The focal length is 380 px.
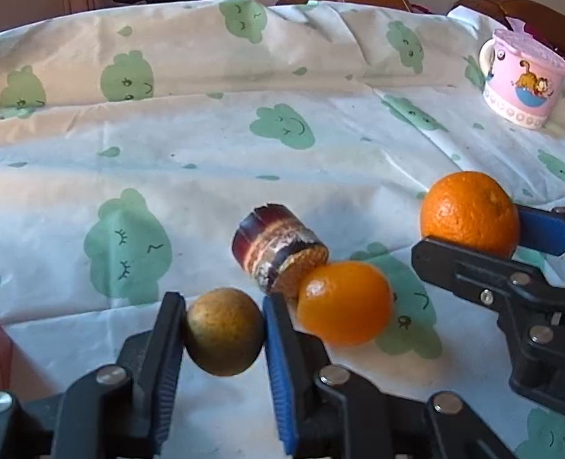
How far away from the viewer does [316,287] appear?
0.142 meters

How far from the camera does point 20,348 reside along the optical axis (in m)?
0.126

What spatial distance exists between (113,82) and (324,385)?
10.98 inches

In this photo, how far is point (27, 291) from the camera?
0.145 meters

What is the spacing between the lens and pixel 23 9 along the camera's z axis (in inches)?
49.46

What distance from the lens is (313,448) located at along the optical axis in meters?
0.070

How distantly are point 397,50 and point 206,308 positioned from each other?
0.354 meters

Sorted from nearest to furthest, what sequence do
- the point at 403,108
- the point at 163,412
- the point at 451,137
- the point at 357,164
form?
the point at 163,412
the point at 357,164
the point at 451,137
the point at 403,108

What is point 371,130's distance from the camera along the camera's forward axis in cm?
27.9

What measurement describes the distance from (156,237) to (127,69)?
17.1 centimetres

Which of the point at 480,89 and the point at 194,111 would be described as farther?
the point at 480,89

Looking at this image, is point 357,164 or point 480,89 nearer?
point 357,164

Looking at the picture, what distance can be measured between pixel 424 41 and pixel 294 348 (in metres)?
0.396

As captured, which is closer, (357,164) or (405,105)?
(357,164)

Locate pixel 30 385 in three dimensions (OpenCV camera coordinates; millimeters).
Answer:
(-97, 65, 116)

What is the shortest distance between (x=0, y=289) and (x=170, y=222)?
3.74 inches

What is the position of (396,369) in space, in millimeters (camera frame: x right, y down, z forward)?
(50, 59, 148)

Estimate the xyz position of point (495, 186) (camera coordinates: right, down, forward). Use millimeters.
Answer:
(89, -16, 138)

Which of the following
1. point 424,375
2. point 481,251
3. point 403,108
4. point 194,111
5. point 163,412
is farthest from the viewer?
point 403,108

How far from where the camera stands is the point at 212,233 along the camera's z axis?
186 millimetres

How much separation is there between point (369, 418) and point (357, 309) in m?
0.069

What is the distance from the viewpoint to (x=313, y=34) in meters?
0.317

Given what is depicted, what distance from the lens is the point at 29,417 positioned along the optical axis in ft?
0.201
